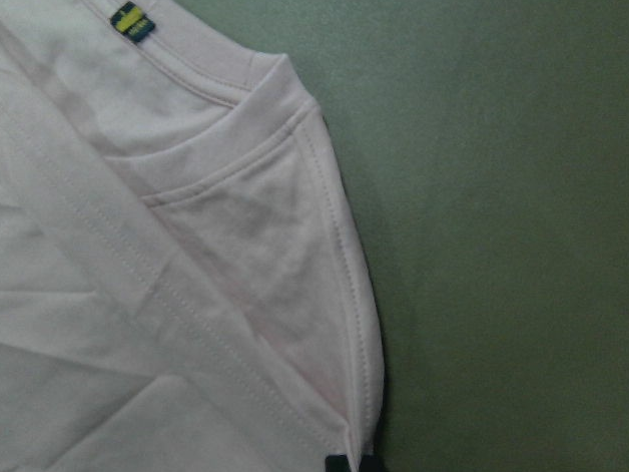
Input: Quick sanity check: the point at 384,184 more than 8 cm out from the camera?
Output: yes
